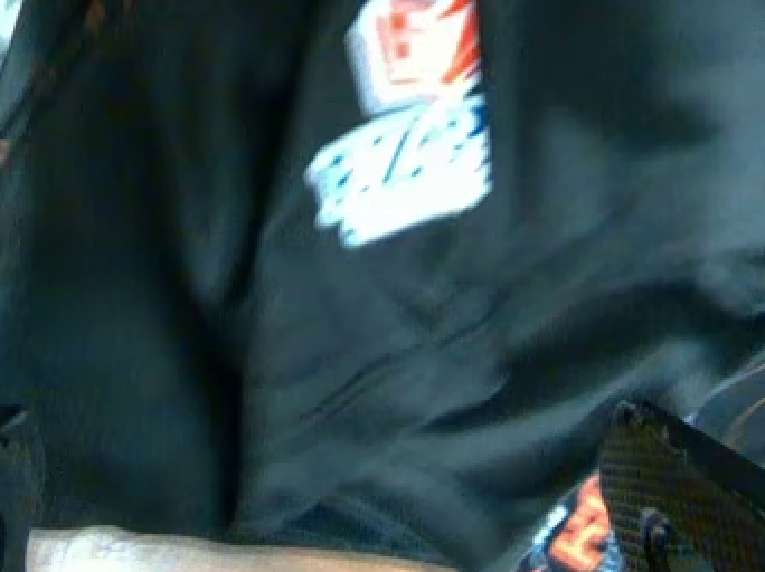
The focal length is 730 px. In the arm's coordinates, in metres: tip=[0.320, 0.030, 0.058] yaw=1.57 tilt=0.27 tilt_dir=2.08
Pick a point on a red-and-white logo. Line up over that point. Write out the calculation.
Red-and-white logo: pixel (410, 94)
Spot straight below the gripper: (242, 236)
Gap right in the image ≈ 0.037 m
Gap up in the image ≈ 0.031 m
Image right, in the arm's axes = (cos(yaw), sin(yaw)) = (cos(1.57), sin(1.57)) = (0.001, 1.000)
Image up, in the arm's axes = (-sin(yaw), cos(yaw)) = (-1.000, 0.001)
Move = gap right * image right + gap up * image up = 0.037 * (0.001, 1.000) + 0.031 * (-1.000, 0.001) = (-0.031, 0.037) m
New position = tip + move = (0.320, 0.030) + (-0.031, 0.037) = (0.289, 0.067) m
Length of the move = sqrt((-0.031)^2 + 0.037^2) = 0.048 m
Lined up before moving (within 0.02 m)? 0.048 >= 0.02, so no
